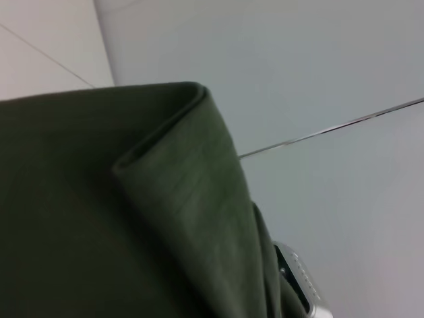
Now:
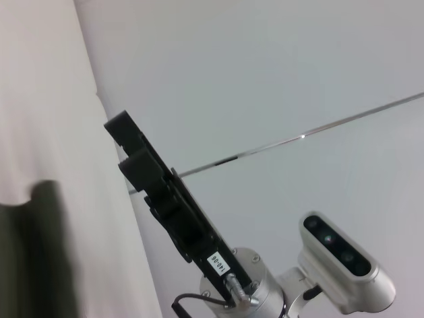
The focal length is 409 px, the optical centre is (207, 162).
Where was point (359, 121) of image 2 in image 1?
[343, 132]
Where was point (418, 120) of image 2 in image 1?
[398, 133]
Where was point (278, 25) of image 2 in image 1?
[274, 42]
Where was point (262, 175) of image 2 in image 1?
[255, 178]
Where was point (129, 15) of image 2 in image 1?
[142, 30]
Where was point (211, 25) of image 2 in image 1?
[214, 40]
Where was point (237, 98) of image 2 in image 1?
[235, 109]
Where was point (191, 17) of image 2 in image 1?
[196, 32]
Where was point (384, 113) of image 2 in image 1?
[367, 125]
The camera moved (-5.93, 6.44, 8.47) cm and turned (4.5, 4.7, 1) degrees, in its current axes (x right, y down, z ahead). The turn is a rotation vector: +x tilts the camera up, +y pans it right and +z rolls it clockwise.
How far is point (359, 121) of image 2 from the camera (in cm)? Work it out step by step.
Match in image 1: (343, 132)
Lens distortion: small
Without the rotation = (343, 132) rotated by (-4.5, -4.7, -1) degrees = (306, 162)
Shift in x = 306 - 359 = -53 px
Pixels from centre = 306 - 207 = 99 px
Depth = (focal length * move right - pixels from centre * move ahead) / shift = (409 * (-5.93) - 99 * 8.47) / (-53) = (-2425.37 - 838.53) / (-53) = -3263.9 / (-53) = 61.6 cm
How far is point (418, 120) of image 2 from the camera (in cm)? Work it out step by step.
Match in image 1: (398, 133)
Lens distortion: small
Without the rotation = (398, 133) rotated by (-4.5, -4.7, -1) degrees = (358, 163)
Shift in x = 358 - 418 = -60 px
Pixels from centre = 358 - 207 = 151 px
Depth = (focal length * move right - pixels from centre * move ahead) / shift = (409 * (-5.93) - 151 * 8.47) / (-60) = (-2425.37 - 1278.97) / (-60) = -3704.34 / (-60) = 61.7 cm
